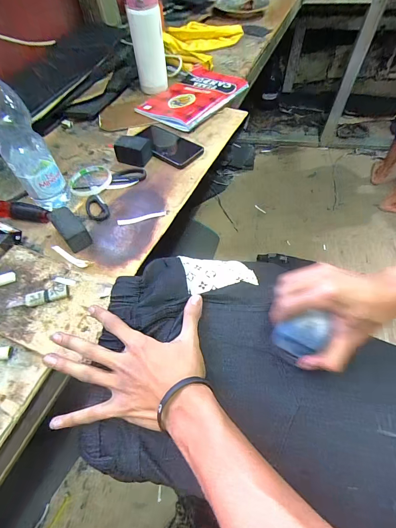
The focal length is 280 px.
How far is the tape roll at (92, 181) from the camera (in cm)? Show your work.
Edges: (69, 181), (111, 181)
Actual span ≈ 8.5 cm
Span in pixels = 111 - 69 = 42 px
Depth = focal length × actual span / span in pixels = 280 × 8.5 / 42 = 56.7 cm
